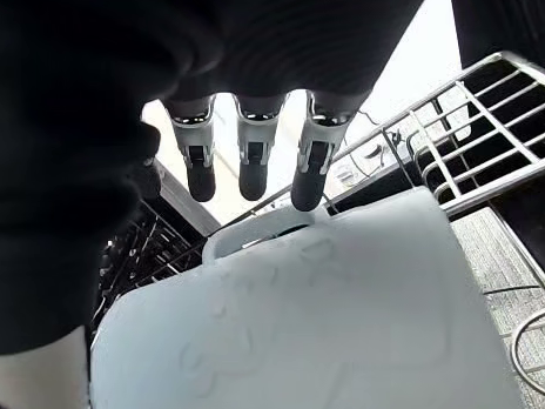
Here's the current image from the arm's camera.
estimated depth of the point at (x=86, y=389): 2.9 inches.
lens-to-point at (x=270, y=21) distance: 2.8 inches.
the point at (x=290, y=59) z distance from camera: 3.3 inches.
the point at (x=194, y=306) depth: 4.0 inches.
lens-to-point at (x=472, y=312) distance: 3.6 inches.
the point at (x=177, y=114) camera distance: 5.1 inches.
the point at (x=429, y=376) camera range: 3.4 inches.
